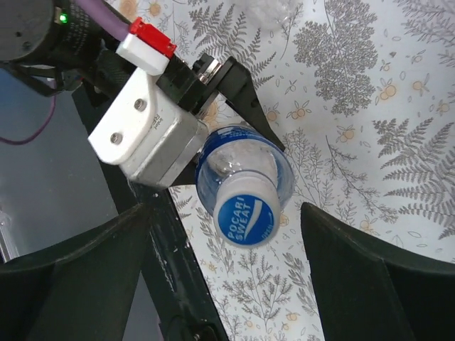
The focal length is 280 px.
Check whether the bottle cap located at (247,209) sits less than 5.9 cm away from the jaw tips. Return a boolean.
True

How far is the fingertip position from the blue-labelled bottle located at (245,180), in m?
0.030

